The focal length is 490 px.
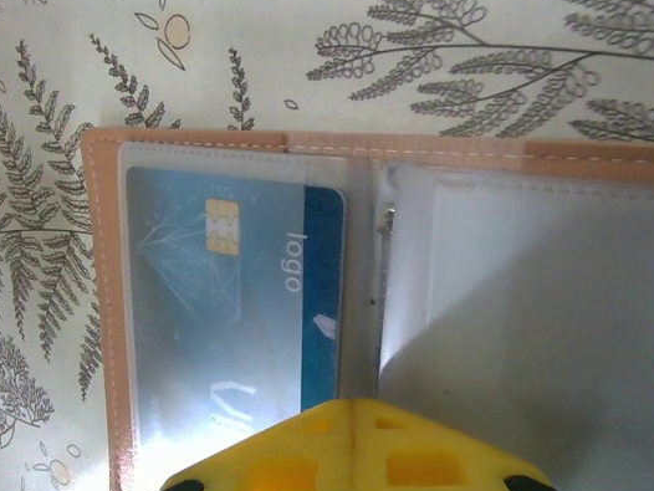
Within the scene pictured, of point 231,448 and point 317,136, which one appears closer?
point 231,448

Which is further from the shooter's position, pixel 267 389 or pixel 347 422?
pixel 267 389

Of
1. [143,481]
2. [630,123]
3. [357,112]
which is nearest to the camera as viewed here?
[630,123]

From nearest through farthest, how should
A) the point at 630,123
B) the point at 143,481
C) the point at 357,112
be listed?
1. the point at 630,123
2. the point at 357,112
3. the point at 143,481

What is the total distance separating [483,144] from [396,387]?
5.0 cm

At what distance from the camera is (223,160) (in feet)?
0.346

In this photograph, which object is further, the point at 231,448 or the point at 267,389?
the point at 267,389

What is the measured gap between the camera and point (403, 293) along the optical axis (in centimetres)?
9.2

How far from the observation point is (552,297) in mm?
80

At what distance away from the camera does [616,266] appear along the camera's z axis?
2.92 inches

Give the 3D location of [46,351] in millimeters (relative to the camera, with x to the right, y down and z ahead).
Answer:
(-87, 33, 154)

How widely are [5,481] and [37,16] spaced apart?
0.160 metres

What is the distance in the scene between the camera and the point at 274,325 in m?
0.107

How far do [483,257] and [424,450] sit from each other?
0.033 m

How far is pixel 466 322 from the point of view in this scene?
3.44 inches

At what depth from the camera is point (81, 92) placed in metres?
0.125

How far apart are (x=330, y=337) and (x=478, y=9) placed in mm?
67

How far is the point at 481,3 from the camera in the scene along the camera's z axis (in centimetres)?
7.8

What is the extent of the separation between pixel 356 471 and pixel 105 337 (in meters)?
0.097

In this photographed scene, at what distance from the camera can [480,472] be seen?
6.4 cm

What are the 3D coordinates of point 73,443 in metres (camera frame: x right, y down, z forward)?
(-0.080, 0.062, 0.156)

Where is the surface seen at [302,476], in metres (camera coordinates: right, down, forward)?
(-0.004, 0.034, 0.072)

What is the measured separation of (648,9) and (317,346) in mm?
82
